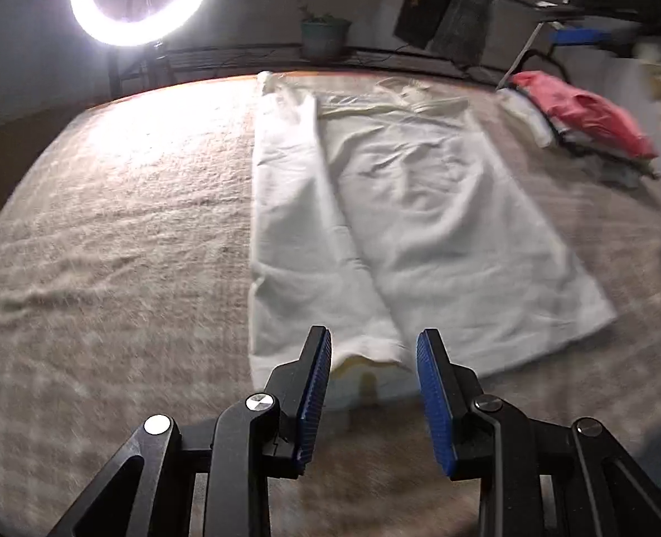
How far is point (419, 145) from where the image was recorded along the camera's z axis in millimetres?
364

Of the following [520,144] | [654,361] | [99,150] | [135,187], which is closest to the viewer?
[654,361]

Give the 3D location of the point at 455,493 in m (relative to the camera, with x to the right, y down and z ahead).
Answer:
(0.063, 0.123, 0.148)

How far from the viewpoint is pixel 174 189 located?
0.301 m

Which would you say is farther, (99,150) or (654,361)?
(99,150)

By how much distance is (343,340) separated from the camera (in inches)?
8.19

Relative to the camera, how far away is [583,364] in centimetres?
19.9

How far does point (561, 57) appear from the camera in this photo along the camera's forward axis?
1.123m

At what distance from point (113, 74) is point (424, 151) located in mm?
849

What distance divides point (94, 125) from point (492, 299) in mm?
578

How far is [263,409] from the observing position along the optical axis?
76 millimetres

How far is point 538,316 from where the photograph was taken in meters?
0.227

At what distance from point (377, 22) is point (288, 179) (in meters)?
1.303

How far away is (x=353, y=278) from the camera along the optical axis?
237 mm

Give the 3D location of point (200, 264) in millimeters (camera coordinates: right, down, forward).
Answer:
(-98, -2, 245)

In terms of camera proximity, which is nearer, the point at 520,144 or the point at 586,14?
the point at 586,14

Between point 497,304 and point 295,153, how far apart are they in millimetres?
233

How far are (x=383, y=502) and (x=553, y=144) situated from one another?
1.666 feet

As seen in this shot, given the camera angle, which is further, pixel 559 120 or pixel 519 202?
pixel 559 120

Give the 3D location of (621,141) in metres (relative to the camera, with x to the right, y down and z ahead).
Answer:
(0.466, -0.204, 0.379)

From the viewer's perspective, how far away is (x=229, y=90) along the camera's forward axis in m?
0.460

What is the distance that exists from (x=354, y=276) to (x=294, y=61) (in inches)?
33.38

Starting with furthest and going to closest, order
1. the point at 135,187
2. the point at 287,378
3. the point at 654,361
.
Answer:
the point at 135,187
the point at 654,361
the point at 287,378
